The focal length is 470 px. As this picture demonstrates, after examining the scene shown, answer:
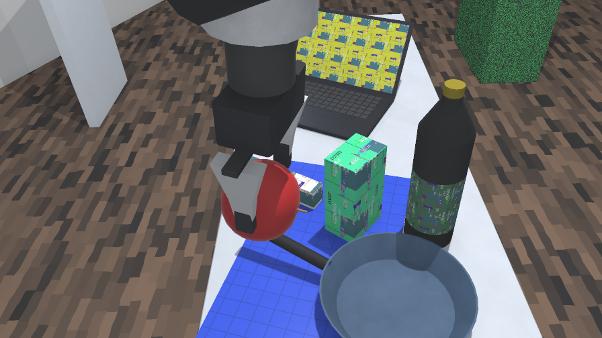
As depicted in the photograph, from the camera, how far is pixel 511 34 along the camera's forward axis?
2.554 m

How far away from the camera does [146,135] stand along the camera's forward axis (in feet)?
8.135

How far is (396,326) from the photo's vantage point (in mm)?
718

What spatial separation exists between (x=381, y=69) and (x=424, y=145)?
0.566 metres

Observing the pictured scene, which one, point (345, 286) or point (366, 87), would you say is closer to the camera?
point (345, 286)

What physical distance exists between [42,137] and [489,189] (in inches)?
89.57

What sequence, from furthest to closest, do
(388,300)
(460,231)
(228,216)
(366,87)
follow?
(366,87), (460,231), (388,300), (228,216)

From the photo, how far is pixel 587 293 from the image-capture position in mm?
1611

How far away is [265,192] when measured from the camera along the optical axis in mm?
418

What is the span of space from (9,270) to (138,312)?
0.594 meters

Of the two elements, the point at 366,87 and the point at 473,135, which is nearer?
the point at 473,135

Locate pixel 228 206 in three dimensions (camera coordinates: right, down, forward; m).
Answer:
(-0.067, 0.035, 0.429)

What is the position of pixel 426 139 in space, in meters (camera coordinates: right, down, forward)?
(0.190, -0.045, 0.709)

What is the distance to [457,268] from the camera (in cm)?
75.6

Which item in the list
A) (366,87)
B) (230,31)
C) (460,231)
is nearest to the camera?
(230,31)

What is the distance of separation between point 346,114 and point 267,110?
856 millimetres

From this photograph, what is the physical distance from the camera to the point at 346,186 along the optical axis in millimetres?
781

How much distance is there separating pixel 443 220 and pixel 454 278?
0.097 meters

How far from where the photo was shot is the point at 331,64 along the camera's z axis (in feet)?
4.247

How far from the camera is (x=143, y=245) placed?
73.82 inches

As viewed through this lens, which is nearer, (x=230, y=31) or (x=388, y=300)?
(x=230, y=31)

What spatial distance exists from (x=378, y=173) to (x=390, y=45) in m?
0.531

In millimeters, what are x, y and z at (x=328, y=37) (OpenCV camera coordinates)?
(77, -365, 1293)
